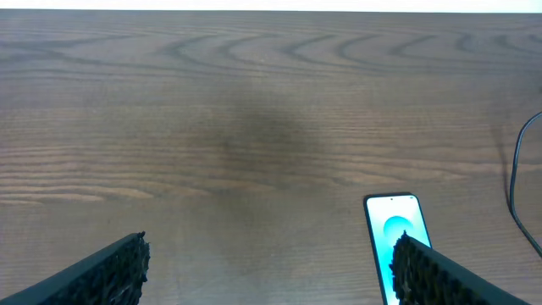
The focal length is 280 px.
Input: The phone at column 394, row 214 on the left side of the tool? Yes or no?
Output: No
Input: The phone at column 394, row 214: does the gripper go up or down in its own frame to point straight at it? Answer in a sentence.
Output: To aim directly at the phone at column 394, row 214, the end effector must shift, in its own frame, down.
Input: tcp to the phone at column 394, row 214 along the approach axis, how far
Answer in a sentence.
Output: Measured along the approach axis, the fingertips are short of the phone at column 394, row 214 by 21.9 cm.
